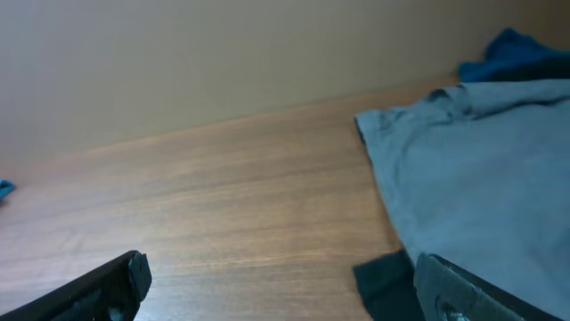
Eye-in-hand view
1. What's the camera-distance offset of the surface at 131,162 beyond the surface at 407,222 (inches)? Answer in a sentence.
Compared with the surface at 407,222, the surface at 131,162 is farther from the lens by 11.1 in.
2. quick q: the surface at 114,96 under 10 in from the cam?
no
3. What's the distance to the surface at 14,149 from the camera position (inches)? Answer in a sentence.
The z-distance from the camera to the surface at 14,149 is 28.0 in.
